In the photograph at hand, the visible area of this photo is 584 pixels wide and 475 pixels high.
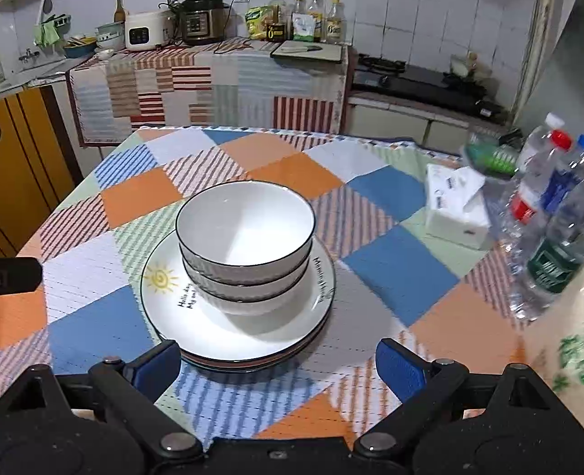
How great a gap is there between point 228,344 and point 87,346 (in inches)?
6.62

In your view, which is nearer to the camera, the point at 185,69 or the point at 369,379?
the point at 369,379

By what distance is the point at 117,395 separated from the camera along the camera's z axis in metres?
0.068

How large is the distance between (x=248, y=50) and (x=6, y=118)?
102.4cm

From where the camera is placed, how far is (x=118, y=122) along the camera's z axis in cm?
147.1

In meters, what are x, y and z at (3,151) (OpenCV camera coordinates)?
(-0.596, -0.199, 0.503)

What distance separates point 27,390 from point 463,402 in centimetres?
12.3

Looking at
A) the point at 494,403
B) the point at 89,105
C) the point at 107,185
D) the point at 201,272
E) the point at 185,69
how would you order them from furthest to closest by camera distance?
1. the point at 89,105
2. the point at 185,69
3. the point at 107,185
4. the point at 201,272
5. the point at 494,403

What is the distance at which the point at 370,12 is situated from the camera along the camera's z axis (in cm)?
137.8

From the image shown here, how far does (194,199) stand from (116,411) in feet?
0.843

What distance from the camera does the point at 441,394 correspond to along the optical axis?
72 millimetres

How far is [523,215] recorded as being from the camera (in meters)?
0.413

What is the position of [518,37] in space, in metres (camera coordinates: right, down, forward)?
(1.135, -1.030, 1.193)

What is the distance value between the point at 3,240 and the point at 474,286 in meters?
0.856

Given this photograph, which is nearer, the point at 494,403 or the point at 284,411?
the point at 494,403

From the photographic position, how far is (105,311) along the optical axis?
35.4cm

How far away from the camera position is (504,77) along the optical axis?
4.311ft

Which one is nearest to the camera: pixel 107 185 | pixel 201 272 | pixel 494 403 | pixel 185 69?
pixel 494 403

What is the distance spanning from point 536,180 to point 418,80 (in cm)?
111.9

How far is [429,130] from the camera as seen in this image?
4.345 feet

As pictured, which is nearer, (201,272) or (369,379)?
(201,272)

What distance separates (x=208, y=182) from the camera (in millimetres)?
549

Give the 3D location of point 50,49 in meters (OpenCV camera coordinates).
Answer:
(-1.560, -1.299, 1.560)
